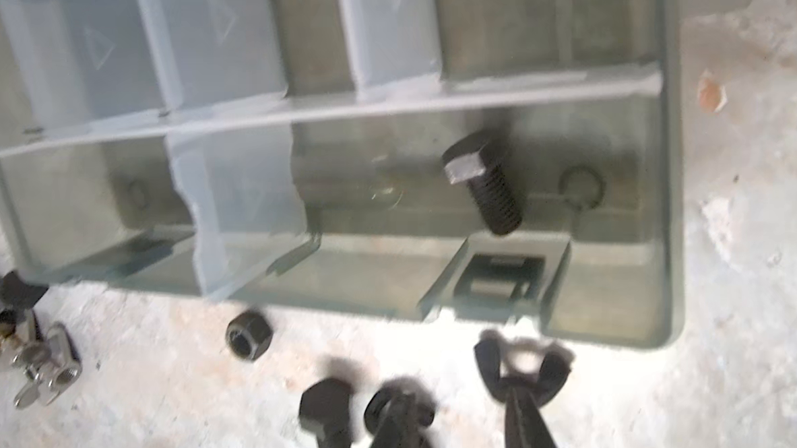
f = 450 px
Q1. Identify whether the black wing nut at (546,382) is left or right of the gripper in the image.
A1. Right

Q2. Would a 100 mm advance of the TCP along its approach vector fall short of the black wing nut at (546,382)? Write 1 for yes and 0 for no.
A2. 0

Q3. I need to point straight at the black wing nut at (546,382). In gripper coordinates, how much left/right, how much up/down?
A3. 35 mm right, 66 mm down

